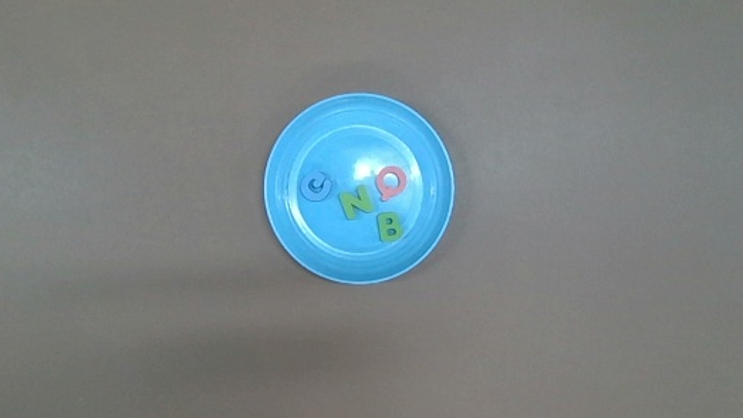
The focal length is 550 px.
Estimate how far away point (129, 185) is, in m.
0.602
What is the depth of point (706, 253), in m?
0.589
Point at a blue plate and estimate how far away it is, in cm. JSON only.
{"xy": [358, 172], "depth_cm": 58.7}
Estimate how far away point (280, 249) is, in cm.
60.3
